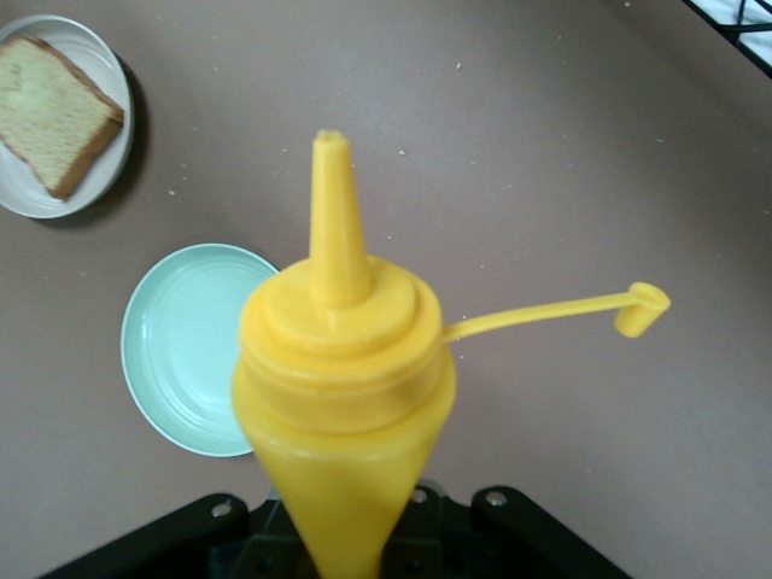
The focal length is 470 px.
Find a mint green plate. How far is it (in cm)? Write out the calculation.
Location: (181, 350)
Endpoints: (177, 446), (206, 244)
Apparent span = sqrt((206 - 177)^2 + (446 - 244)^2) = 204 px
Physical span: about 19.4 cm
Depth = focal length * physical span / apparent span = 470 * 19.4 / 204 = 44.7 cm
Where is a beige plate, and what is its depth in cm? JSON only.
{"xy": [36, 199], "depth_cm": 48.0}
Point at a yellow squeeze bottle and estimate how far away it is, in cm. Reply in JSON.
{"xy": [343, 362], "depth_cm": 9.0}
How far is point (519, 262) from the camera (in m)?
0.398
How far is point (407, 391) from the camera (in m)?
0.093
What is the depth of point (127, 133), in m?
0.449
